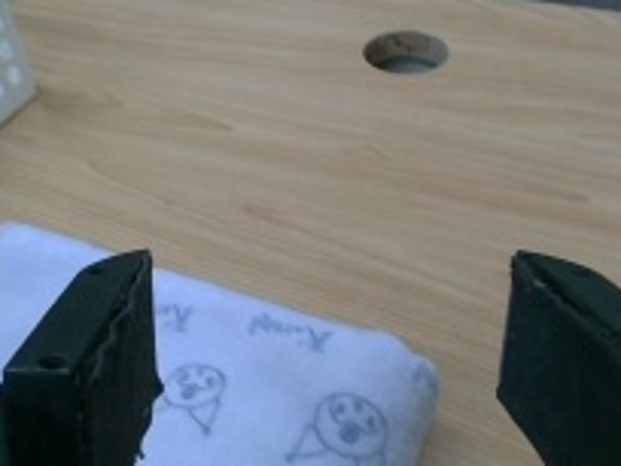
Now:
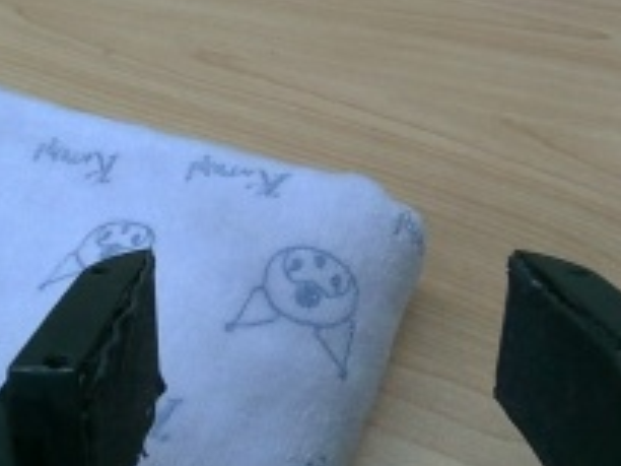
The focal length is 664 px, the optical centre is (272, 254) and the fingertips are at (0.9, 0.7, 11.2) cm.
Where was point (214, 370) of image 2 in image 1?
out of view
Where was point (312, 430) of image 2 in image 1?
out of view
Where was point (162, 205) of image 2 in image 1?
[231, 354]
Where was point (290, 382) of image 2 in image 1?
out of view
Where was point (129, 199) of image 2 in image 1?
[203, 347]
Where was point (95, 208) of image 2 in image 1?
[175, 353]
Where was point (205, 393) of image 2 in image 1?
out of view
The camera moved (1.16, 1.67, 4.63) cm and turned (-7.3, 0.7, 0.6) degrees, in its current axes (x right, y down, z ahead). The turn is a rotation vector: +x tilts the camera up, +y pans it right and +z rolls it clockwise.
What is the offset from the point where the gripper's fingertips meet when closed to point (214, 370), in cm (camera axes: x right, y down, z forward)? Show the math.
Match in image 1: out of view, so can't triangulate
Depth by eye ≈ 13.4 cm
Right of the camera = (x − centre x) × depth / focal length = (214 − 272) × 13.4 / 664 = -1.2 cm
Down from the camera = (y − centre y) × depth / focal length = (370 − 254) × 13.4 / 664 = 2.3 cm
From the fingertips = (right, down, depth) − fingertips = (-1.2, 2.3, 13.4) − (0.9, 0.7, 11.2) = (-2.1, 1.6, 2.2) cm
Between the fingers? no
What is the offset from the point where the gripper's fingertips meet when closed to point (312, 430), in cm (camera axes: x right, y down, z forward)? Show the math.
Match in image 1: out of view, so can't triangulate
Depth by eye ≈ 13.3 cm
Right of the camera = (x − centre x) × depth / focal length = (312 − 272) × 13.3 / 664 = 0.8 cm
Down from the camera = (y − centre y) × depth / focal length = (430 − 254) × 13.3 / 664 = 3.5 cm
From the fingertips = (right, down, depth) − fingertips = (0.8, 3.5, 13.3) − (0.9, 0.7, 11.2) = (-0.1, 2.8, 2.1) cm
Between the fingers? no
